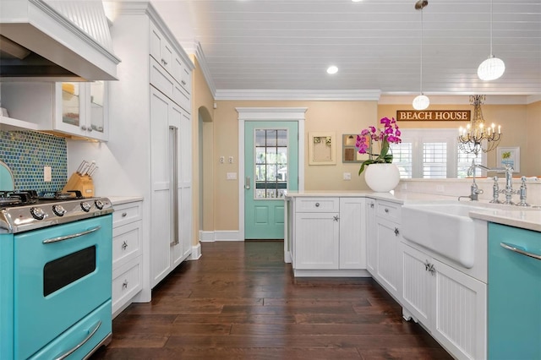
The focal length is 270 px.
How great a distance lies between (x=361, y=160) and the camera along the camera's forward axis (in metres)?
4.85

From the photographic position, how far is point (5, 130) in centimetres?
178

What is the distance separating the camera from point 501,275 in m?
1.12

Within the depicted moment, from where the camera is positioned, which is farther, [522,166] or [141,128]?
[522,166]

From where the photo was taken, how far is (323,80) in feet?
14.6

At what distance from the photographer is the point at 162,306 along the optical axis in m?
2.24

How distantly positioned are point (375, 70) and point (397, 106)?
238 centimetres

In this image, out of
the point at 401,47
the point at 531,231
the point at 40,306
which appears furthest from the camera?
the point at 401,47

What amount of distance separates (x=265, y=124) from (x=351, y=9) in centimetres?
227

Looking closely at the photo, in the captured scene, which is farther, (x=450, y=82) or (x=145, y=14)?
(x=450, y=82)

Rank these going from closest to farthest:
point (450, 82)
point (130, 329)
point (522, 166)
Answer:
1. point (130, 329)
2. point (450, 82)
3. point (522, 166)

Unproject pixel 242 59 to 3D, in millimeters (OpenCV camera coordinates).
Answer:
(-402, -1709, 3871)

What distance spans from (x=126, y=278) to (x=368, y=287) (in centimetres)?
214

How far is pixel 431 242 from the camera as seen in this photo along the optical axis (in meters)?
1.55

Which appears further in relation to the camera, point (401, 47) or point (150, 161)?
point (401, 47)

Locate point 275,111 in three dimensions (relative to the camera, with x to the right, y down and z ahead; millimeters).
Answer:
(82, -1217, 4820)

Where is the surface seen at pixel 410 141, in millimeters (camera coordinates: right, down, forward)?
(3184, -875, 6211)

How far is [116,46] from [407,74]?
158 inches

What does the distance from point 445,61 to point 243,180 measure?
11.6ft

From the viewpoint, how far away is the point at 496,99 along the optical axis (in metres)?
5.95

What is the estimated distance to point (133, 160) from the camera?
2.32 m

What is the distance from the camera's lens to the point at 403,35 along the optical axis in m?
3.37

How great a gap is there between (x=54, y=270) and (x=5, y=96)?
52.3 inches
